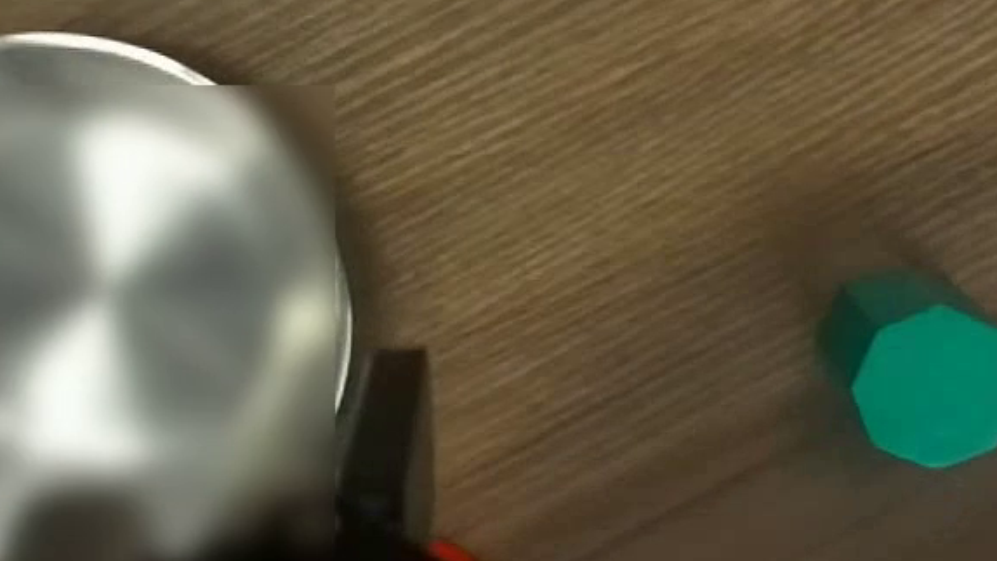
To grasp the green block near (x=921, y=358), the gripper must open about 3.7 cm.
